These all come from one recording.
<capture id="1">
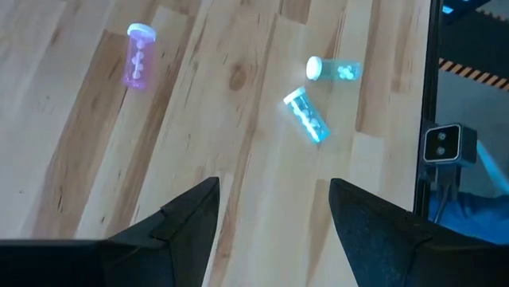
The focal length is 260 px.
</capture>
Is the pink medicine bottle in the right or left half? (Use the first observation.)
Left.

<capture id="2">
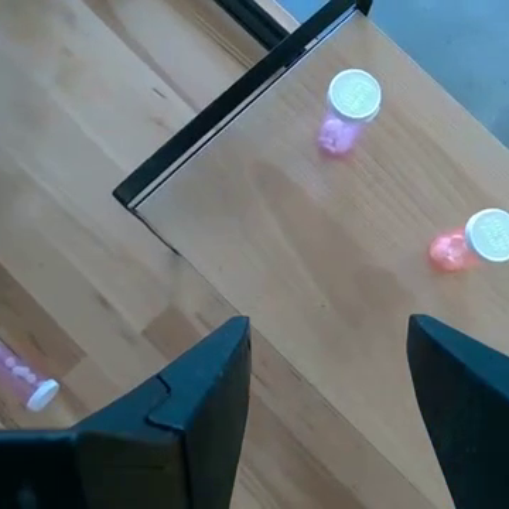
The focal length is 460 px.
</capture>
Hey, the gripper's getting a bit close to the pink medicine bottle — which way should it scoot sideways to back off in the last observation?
Left.

